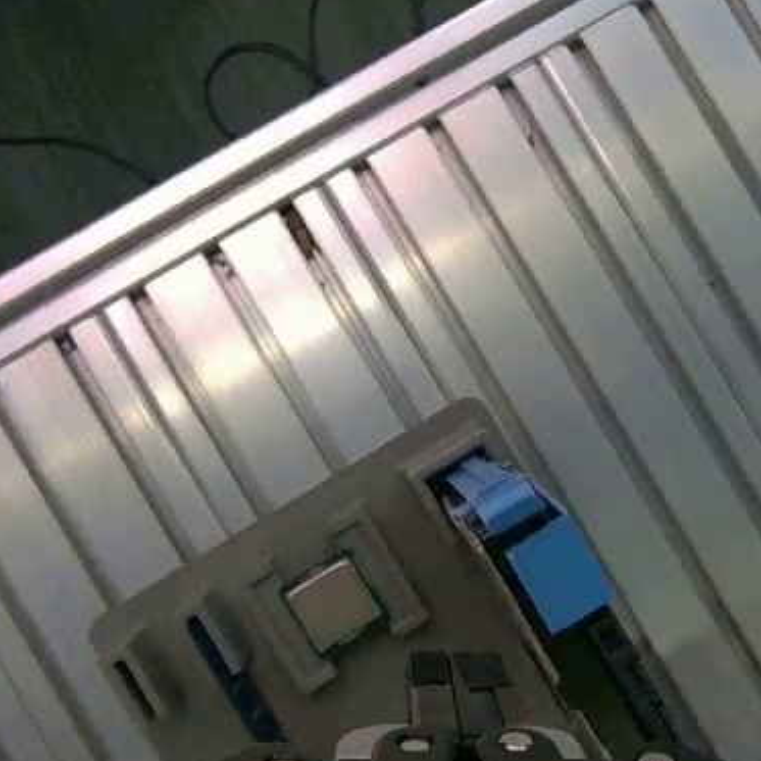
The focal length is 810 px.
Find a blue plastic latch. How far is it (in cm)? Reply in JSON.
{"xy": [555, 566], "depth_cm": 21.8}
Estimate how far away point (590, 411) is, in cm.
38.1
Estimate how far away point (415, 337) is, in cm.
38.1
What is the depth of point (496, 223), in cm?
38.6
